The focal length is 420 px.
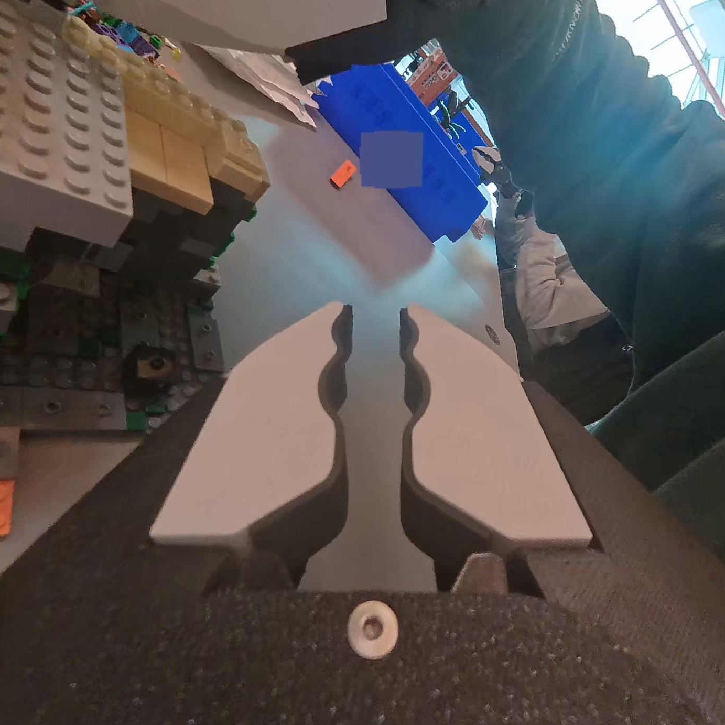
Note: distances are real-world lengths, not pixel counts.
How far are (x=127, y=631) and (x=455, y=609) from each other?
1.58 inches

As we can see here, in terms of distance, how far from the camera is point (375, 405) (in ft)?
1.03

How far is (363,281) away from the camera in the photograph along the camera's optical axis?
0.40 metres

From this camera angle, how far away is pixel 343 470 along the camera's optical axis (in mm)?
77

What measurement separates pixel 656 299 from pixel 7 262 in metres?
0.41

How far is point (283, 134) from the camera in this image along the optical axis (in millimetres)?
441

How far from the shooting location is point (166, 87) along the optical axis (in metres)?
0.14

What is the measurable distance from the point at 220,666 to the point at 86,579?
0.98 inches

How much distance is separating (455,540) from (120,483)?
5.6 centimetres

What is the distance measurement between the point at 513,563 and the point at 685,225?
14.30 inches

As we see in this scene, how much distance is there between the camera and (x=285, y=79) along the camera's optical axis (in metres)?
0.48

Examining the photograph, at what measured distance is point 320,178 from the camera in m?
0.45

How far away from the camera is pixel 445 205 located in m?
0.59

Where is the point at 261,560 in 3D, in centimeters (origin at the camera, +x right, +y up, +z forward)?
(-1.4, -2.7, 6.1)

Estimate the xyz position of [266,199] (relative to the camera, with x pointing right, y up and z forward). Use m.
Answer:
(-0.078, 0.138, 0.348)

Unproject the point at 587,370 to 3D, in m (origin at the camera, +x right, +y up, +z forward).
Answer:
(0.598, -0.013, 1.089)

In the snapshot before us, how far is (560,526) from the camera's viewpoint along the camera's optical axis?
65mm

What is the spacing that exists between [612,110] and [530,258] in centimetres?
79.3
